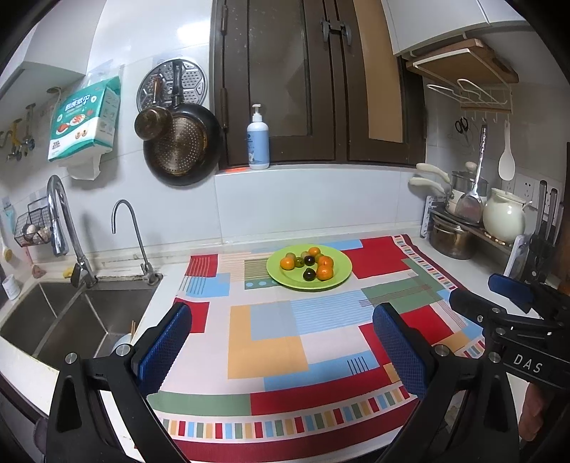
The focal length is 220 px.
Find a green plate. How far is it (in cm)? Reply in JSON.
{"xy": [338, 279], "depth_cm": 49.2}
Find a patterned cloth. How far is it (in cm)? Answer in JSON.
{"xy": [271, 353], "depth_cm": 33.0}
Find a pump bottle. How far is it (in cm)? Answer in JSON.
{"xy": [258, 142], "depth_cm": 54.0}
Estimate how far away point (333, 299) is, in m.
0.451
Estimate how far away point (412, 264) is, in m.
0.555
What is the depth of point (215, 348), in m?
0.335
